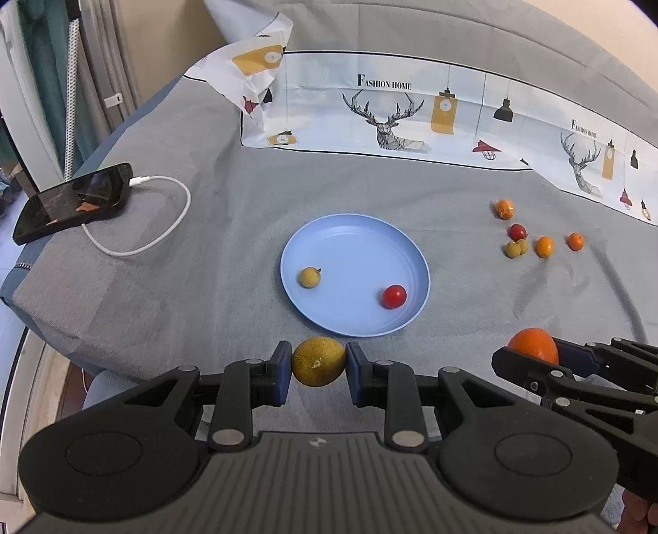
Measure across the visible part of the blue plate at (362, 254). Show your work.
Actual size ≈ 19.7 cm
Opposite edges: (281, 275), (429, 275)
Size in pixels = 429 − 281 = 148 px
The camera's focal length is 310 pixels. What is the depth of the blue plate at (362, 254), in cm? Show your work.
Depth = focal length × actual size ÷ size in pixels = 310 × 19.7 ÷ 148 = 41.3 cm
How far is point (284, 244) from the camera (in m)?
0.438
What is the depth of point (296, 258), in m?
0.413
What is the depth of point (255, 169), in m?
0.538
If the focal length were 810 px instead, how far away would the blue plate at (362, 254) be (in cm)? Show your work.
Depth = focal length × actual size ÷ size in pixels = 810 × 19.7 ÷ 148 = 107.8 cm
